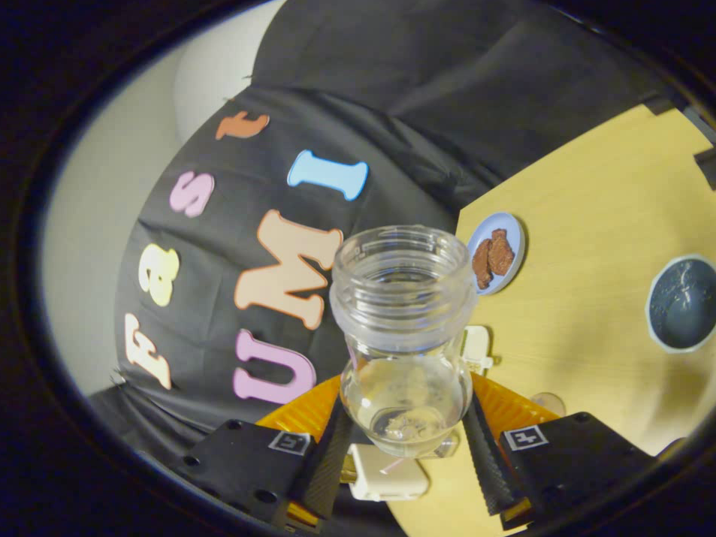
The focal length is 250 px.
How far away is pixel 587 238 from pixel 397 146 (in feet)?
2.815

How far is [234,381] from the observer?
0.676 m

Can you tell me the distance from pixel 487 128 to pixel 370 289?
40.43 inches

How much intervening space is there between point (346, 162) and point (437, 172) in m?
0.367

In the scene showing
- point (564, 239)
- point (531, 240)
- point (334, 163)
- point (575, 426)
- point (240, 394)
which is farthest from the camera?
point (334, 163)

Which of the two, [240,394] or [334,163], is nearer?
[240,394]

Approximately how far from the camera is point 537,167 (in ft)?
1.420

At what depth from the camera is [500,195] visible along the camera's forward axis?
55.5 centimetres

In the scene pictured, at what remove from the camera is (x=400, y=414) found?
0.291 feet

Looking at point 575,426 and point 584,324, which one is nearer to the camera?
point 575,426

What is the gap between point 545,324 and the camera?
0.274m

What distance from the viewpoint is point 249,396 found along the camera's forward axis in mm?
668

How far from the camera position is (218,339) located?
702 mm

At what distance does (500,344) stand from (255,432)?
39.7 centimetres

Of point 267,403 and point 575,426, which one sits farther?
point 267,403

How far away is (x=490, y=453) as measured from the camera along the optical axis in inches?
2.02

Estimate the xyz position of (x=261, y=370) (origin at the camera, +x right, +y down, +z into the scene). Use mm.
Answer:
(-329, 365, 694)

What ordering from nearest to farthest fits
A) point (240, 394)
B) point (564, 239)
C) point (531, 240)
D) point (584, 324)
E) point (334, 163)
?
point (584, 324), point (564, 239), point (531, 240), point (240, 394), point (334, 163)

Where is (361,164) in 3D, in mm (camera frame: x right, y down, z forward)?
(-6, -454, 872)

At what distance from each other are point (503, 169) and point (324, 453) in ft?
3.903

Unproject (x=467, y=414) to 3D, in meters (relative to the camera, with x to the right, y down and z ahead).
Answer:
(0.048, 0.080, 0.089)

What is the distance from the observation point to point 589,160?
0.271m

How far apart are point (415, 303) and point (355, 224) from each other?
77.6cm
